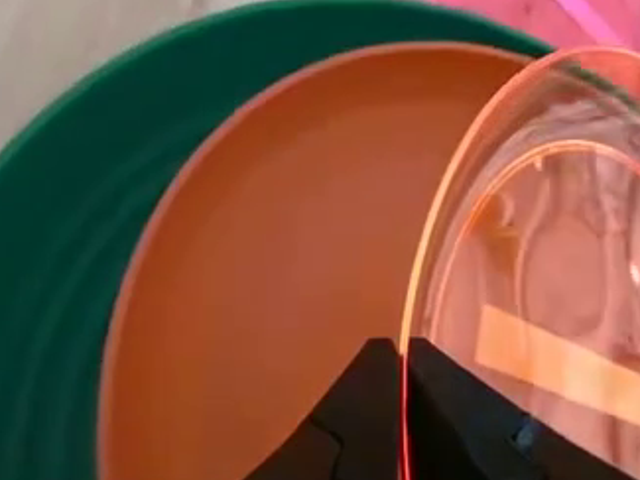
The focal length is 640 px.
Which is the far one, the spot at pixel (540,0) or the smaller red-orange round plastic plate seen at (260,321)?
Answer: the spot at pixel (540,0)
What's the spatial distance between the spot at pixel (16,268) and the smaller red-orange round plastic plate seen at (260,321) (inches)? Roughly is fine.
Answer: 2 in
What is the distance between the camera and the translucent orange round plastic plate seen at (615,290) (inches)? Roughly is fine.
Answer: 6 in
